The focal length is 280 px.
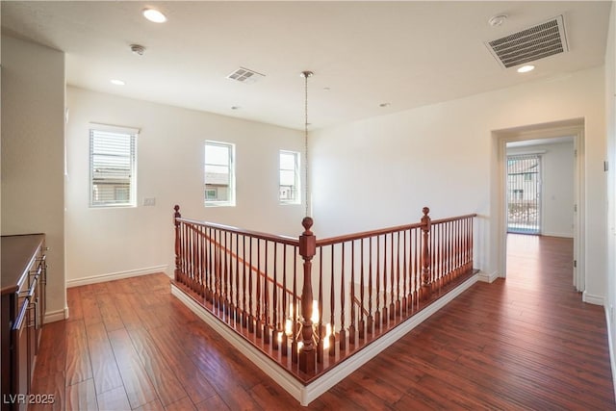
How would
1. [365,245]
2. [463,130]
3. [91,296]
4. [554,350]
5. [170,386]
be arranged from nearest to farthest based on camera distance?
[170,386]
[554,350]
[91,296]
[463,130]
[365,245]

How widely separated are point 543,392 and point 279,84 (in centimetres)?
393

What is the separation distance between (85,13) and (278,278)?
4782 mm

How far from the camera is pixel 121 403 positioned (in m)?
1.77

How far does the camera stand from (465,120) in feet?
14.1

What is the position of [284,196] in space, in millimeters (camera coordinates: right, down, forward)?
(-547, -201, 6516)

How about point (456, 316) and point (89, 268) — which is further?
point (89, 268)

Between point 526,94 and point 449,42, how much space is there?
72.1 inches

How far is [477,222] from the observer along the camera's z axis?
4.22 metres

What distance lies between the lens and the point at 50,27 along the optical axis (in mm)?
2475

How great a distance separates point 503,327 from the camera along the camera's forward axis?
2.74 meters

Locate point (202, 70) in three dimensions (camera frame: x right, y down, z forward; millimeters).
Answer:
(-1252, -1601, 3338)

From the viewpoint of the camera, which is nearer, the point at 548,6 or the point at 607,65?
the point at 548,6

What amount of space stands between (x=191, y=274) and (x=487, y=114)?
4.62 metres

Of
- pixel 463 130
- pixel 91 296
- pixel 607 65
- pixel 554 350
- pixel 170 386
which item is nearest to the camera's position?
pixel 170 386

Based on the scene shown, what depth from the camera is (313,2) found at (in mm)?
2154

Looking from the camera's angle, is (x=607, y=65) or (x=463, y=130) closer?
(x=607, y=65)

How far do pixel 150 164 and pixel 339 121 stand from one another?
3606 mm

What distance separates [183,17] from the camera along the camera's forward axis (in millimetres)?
2336

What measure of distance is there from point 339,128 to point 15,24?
16.0 ft

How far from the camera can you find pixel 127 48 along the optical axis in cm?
282

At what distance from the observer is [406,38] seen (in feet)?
8.66

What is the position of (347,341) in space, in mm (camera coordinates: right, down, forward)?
(327, 1111, 2299)
